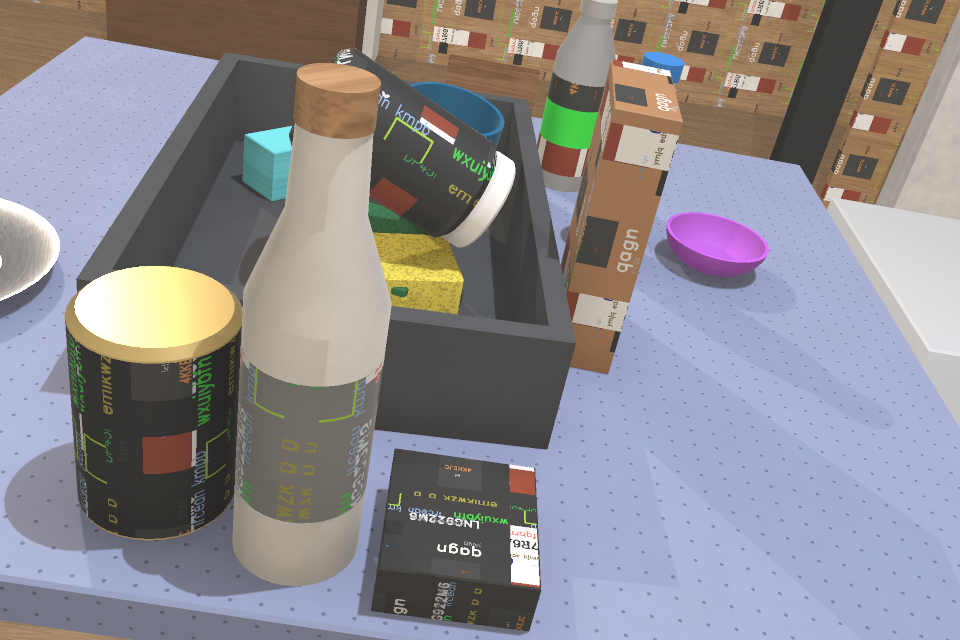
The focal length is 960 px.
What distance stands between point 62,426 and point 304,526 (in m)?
0.167

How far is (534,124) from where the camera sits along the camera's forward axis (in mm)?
1001

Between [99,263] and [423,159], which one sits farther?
[423,159]

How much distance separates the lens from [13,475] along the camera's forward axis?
468 millimetres

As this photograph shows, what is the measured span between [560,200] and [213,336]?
0.495m

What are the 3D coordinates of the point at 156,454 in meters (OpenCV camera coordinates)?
(-0.141, 0.058, 0.416)

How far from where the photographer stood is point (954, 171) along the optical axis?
2705mm

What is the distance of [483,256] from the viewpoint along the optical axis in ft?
2.402

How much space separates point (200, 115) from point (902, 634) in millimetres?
551

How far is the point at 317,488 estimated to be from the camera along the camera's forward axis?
1.344 feet

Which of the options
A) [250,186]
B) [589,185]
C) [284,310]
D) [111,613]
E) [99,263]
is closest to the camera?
[284,310]

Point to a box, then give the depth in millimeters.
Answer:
[617,205], 567 millimeters

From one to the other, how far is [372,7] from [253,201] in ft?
8.595

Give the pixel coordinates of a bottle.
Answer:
[313,344]

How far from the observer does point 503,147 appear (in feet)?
2.767

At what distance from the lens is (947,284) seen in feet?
5.735

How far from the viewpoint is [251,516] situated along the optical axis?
0.425 metres

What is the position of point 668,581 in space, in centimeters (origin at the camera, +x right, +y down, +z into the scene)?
(9.5, 13.2, 48.2)

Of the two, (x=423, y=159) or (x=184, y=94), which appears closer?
(x=423, y=159)
